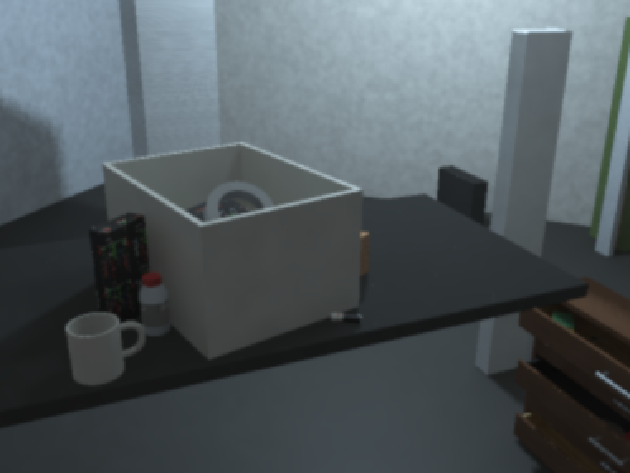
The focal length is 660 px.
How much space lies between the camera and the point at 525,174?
2.316m

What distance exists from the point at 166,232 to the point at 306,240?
8.79 inches

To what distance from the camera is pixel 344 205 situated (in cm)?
109.0

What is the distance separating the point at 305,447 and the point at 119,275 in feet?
4.353

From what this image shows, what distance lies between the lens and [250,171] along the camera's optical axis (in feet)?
4.537

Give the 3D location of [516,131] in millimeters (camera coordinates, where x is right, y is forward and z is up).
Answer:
(690, 2236, 360)

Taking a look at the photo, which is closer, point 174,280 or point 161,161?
point 174,280

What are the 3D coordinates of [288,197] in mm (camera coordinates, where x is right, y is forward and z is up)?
(-51, 1283, 76)

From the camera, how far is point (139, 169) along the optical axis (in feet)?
4.190

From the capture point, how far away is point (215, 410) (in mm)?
2392

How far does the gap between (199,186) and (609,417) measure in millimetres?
1441

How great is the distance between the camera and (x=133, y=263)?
1107 mm

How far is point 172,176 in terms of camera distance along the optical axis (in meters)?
1.322

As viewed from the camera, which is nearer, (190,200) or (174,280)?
(174,280)

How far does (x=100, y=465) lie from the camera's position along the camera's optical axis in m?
2.130

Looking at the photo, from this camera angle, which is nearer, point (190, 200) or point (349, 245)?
point (349, 245)

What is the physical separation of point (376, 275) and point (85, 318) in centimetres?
56.3
